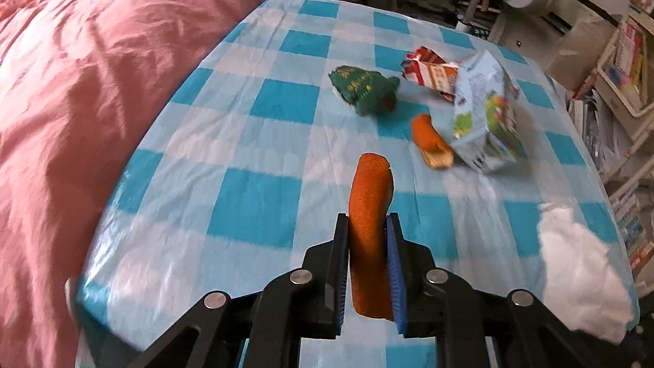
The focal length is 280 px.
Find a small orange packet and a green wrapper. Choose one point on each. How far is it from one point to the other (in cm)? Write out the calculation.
Small orange packet: pixel (429, 139), depth ≈ 23.0 cm
Green wrapper: pixel (365, 87), depth ≈ 24.2 cm
Offset in the image plane ≈ 7.0 cm
Depth offset = 24.2 - 23.0 = 1.2 cm
Total distance = √(offset in the image plane² + depth offset²) = √(7.0² + 1.2²) = 7.1 cm
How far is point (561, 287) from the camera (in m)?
0.17
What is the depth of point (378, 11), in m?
0.42
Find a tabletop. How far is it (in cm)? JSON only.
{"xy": [256, 184], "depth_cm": 18.1}
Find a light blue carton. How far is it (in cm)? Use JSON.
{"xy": [486, 112], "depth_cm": 21.4}
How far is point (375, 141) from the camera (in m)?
0.23
